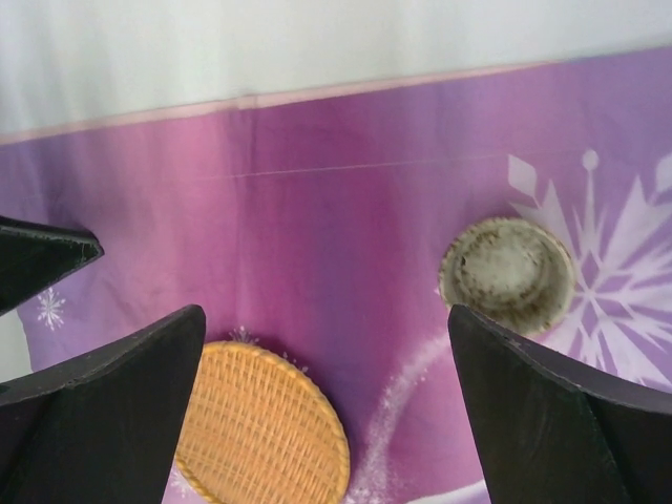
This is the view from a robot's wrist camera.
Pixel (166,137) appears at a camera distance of 324 millimetres.
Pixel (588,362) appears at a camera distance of 257 millimetres.
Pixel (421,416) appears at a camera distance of 304 millimetres.
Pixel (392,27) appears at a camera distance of 252 millimetres.
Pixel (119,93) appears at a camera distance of 330 millimetres.
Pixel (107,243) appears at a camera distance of 368 millimetres.
